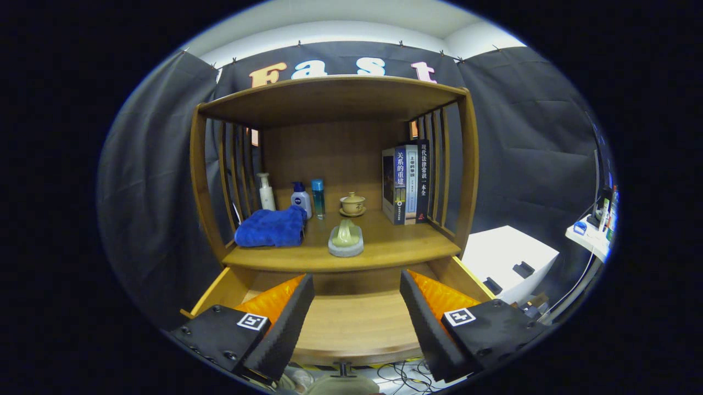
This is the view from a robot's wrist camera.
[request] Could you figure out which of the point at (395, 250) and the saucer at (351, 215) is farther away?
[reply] The saucer.
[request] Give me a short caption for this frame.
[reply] A two-jaw gripper faces a wooden shelf holding toiletries, books and a blue towel.
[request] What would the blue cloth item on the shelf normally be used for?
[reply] Drying or wiping things
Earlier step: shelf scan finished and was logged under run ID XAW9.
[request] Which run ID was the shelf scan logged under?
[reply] The shelf scan was logged under run ID XAW9.
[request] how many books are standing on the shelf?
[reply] There are three books standing on the shelf.
